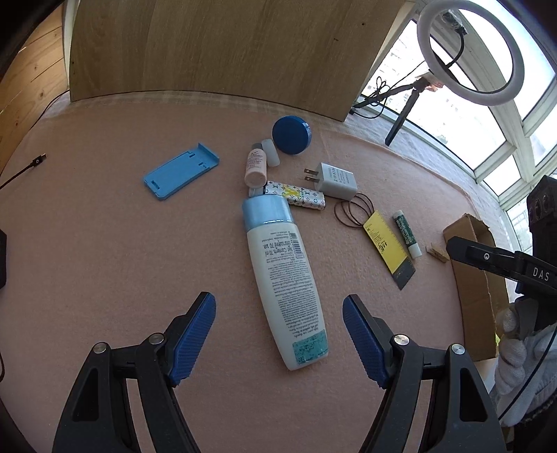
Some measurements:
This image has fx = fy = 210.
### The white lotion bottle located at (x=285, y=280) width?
About 4 cm

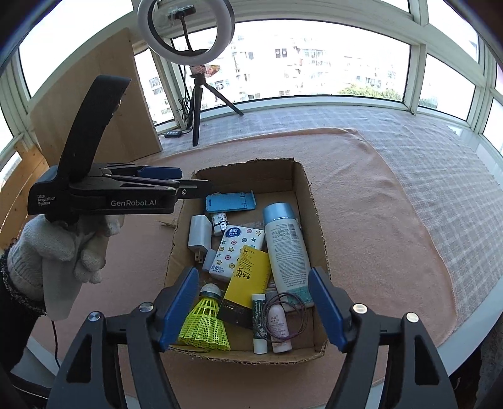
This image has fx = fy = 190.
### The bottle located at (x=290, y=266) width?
About 5 cm

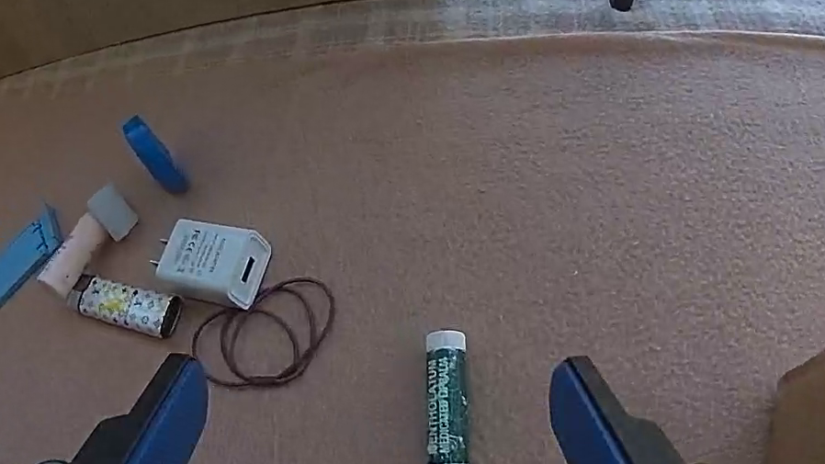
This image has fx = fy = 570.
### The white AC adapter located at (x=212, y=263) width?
About 4 cm

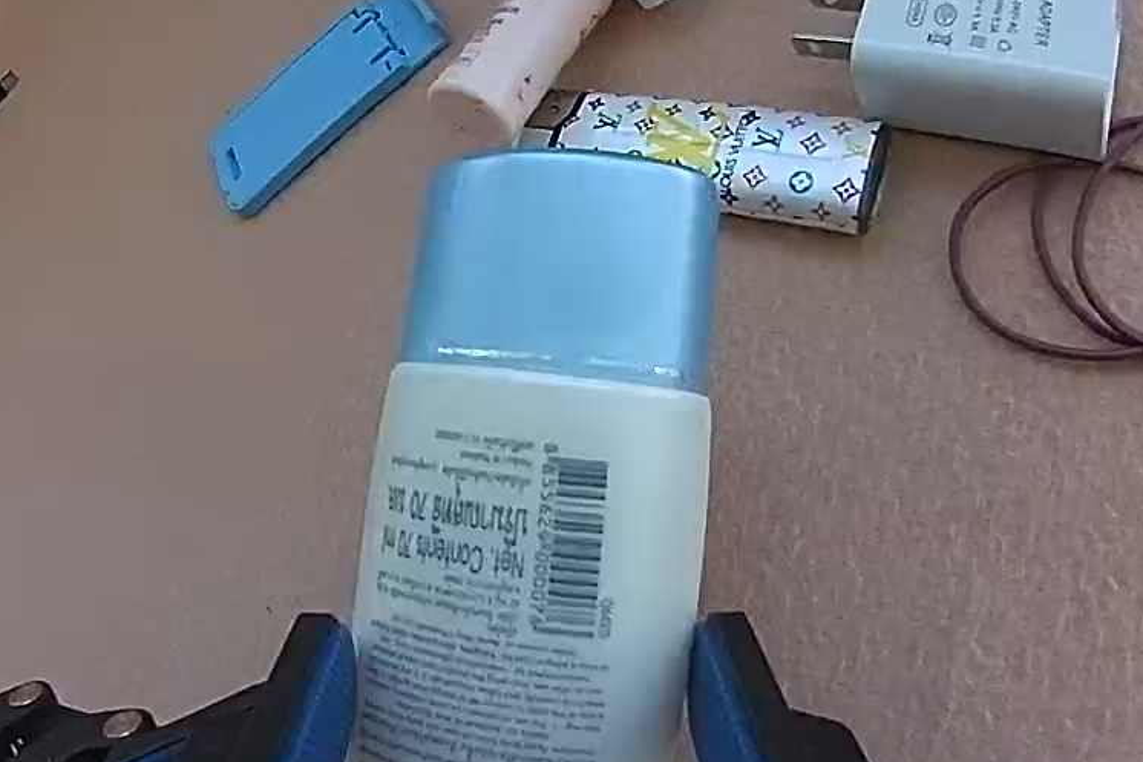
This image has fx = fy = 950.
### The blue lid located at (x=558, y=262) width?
About 4 cm

